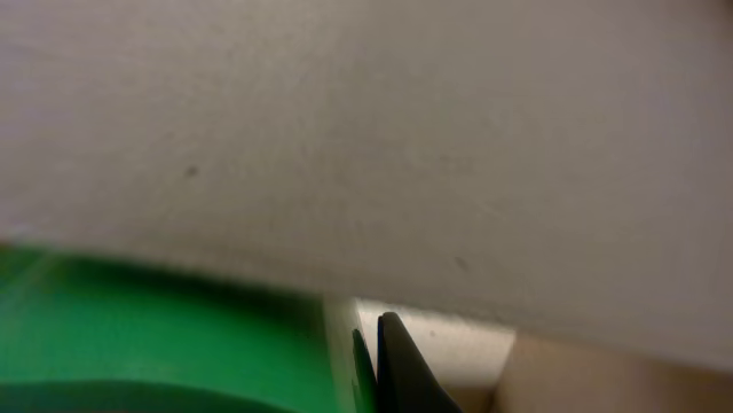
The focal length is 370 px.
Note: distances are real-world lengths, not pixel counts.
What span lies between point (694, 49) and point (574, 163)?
0.219 feet

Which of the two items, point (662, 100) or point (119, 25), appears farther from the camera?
point (662, 100)

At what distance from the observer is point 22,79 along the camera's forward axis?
0.388ft

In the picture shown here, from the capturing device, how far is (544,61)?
14.5 cm

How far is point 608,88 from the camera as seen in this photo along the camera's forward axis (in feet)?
0.502

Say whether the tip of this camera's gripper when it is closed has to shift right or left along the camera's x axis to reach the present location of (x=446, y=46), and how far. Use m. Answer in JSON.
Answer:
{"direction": "right", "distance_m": 0.031}

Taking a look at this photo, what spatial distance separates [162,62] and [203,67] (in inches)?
0.52

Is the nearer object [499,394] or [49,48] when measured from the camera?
[49,48]

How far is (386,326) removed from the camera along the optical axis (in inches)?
3.23

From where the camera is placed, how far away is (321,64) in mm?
132

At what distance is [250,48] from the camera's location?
127mm

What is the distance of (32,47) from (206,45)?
53mm

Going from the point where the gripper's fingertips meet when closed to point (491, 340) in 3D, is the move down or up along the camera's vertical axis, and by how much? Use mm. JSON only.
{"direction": "down", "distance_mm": 28}

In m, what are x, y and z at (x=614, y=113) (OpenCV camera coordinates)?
(0.107, -0.039, 0.157)

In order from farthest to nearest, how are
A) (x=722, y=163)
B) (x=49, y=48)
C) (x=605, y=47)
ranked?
(x=722, y=163) → (x=605, y=47) → (x=49, y=48)

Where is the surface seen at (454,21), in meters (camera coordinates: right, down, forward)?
(0.033, -0.067, 0.136)

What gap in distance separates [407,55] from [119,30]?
0.097m

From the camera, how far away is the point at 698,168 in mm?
171

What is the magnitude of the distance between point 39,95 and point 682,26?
0.240m

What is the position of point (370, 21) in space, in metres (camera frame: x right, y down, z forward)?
(0.003, -0.065, 0.131)

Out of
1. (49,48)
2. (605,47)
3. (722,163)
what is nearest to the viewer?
(49,48)

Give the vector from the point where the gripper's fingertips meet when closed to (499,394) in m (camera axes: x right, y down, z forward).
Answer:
(0.066, 0.056, 0.083)

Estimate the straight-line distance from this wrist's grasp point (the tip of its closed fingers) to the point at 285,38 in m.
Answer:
0.102

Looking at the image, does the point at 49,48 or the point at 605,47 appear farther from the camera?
the point at 605,47

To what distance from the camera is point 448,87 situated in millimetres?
142

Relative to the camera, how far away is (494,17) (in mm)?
138
